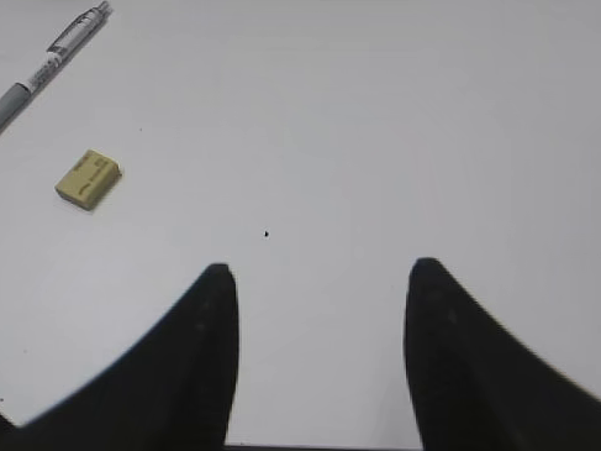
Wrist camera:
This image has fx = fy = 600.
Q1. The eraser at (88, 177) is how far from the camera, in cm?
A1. I'd estimate 35.3cm.

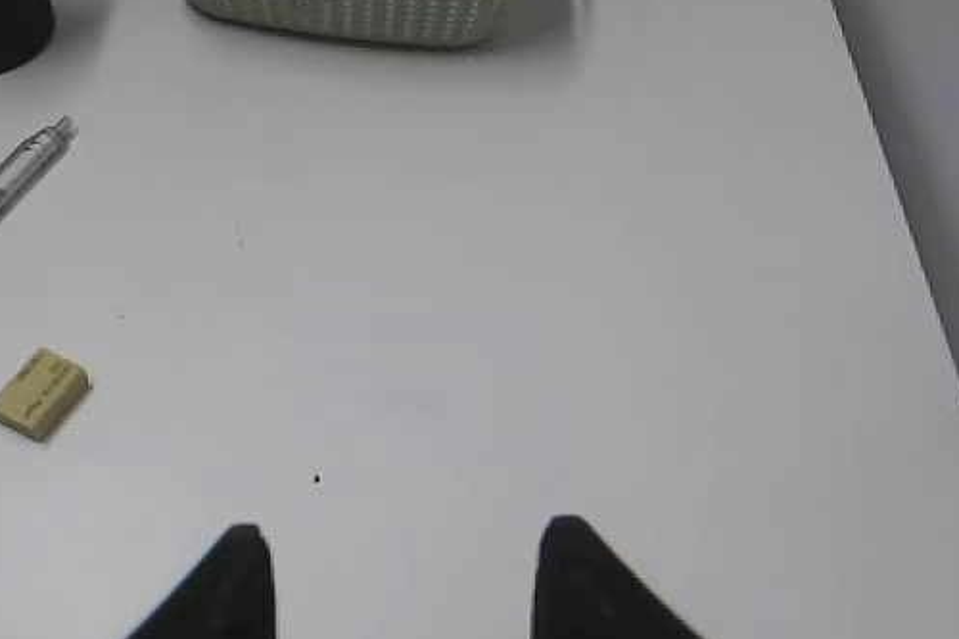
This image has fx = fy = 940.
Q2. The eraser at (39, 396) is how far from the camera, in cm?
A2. I'd estimate 35.1cm.

